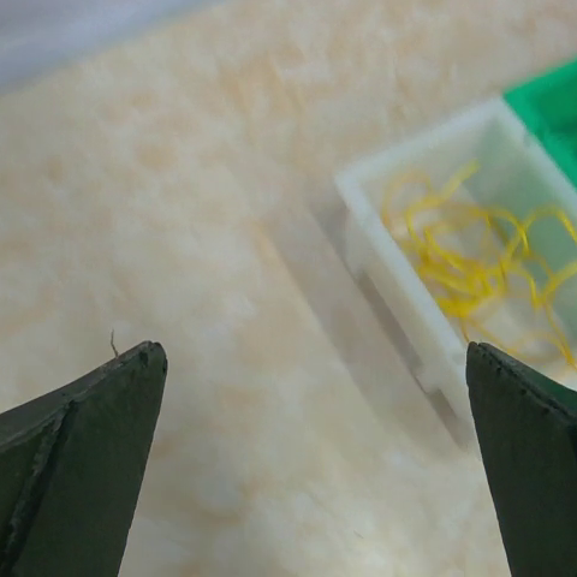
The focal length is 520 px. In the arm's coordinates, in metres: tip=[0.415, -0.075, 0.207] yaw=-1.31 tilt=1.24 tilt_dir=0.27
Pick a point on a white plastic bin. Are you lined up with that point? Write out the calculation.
White plastic bin: pixel (519, 183)
Spot straight below the gripper: (323, 430)
Gap right in the picture ≈ 0.124 m
Gap up in the picture ≈ 0.143 m
Picture right, in the arm's axes = (cos(yaw), sin(yaw)) = (cos(-1.31), sin(-1.31)) = (0.258, -0.966)
Picture up, in the arm's axes = (-sin(yaw), cos(yaw)) = (0.966, 0.258)
Move = gap right * picture right + gap up * picture up = 0.124 * (0.258, -0.966) + 0.143 * (0.966, 0.258) = (0.170, -0.083) m
Target = tip + move = (0.415, -0.075) + (0.170, -0.083) = (0.585, -0.158) m
Distance to move = sqrt(0.170^2 + (-0.083)^2) = 0.189 m
Lined up (within 0.02 m)? 0.189 >= 0.02, so no
